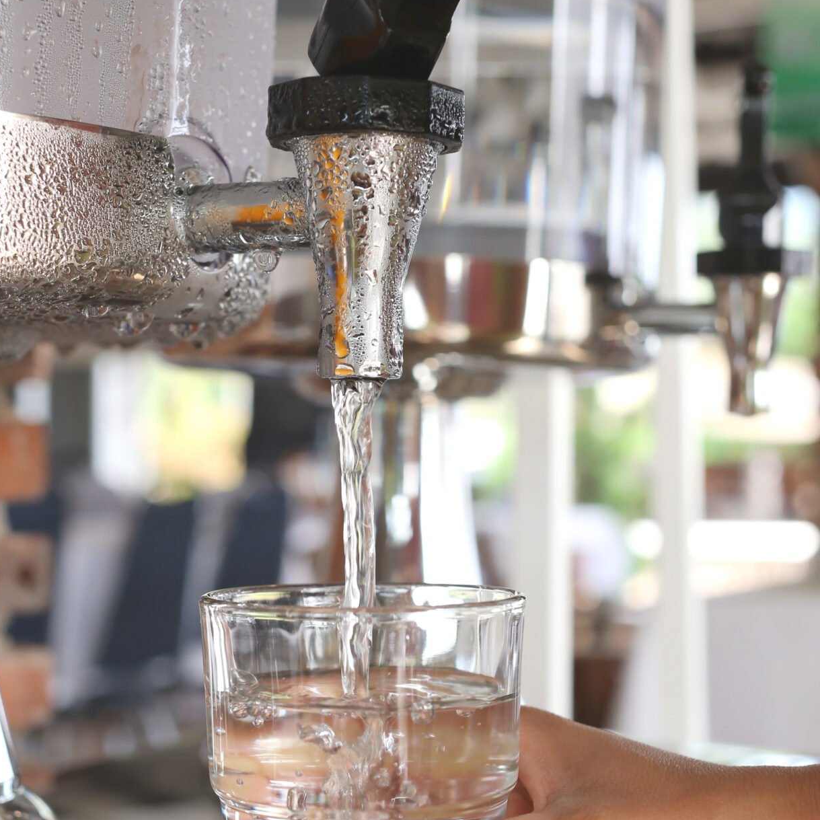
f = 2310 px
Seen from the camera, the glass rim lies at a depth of 51.2 centimeters.
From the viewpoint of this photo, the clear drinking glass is 51.9 centimeters away.
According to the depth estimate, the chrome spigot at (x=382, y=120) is 49.8 centimeters from the camera.
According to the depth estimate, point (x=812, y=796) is 59.1 centimeters from the camera.
